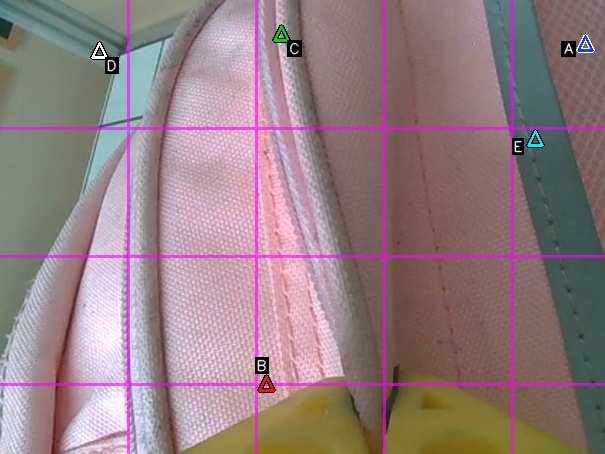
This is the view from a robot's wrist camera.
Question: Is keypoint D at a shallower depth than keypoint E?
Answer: Nope

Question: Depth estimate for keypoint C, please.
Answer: 0.106m

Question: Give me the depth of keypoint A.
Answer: 0.120m

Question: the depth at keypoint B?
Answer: 0.110m

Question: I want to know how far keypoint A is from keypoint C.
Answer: 0.069m

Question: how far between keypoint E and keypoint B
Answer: 0.075m

